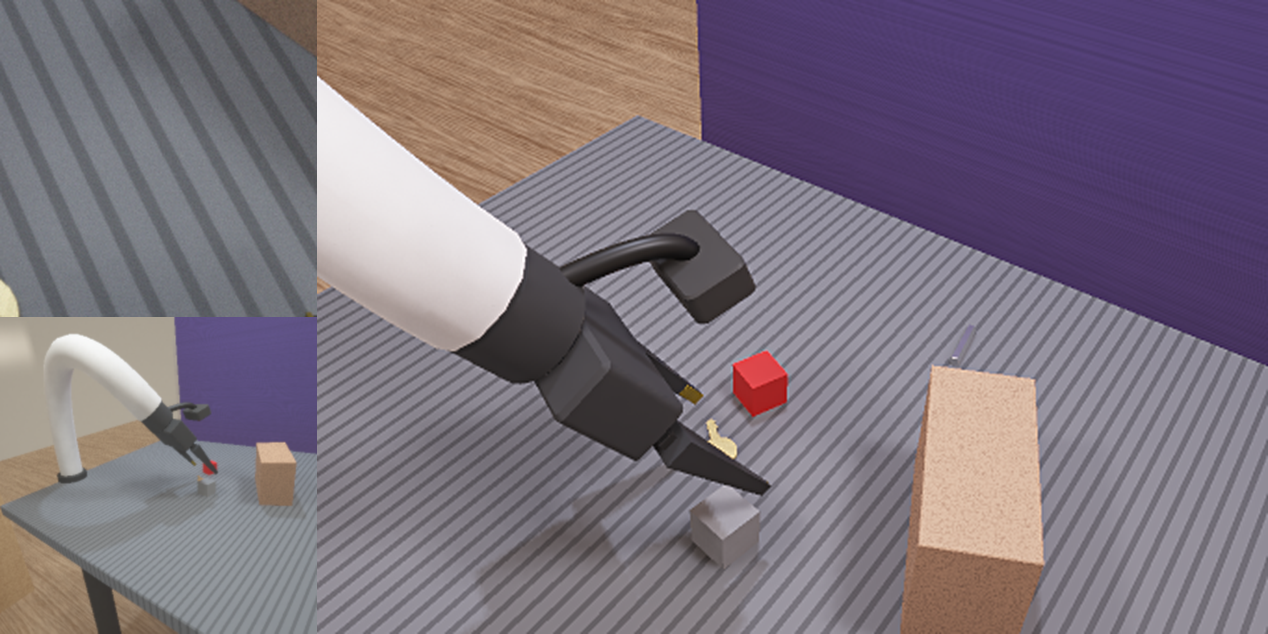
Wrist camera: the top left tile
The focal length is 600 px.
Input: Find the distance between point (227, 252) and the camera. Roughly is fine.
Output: approximately 7 inches
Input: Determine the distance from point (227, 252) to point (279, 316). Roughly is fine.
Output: approximately 1 inch
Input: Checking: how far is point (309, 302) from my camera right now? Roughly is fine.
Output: approximately 7 inches
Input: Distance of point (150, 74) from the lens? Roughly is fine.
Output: approximately 8 inches
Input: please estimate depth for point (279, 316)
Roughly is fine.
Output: approximately 7 inches
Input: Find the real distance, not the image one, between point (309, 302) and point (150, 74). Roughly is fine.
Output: approximately 3 inches
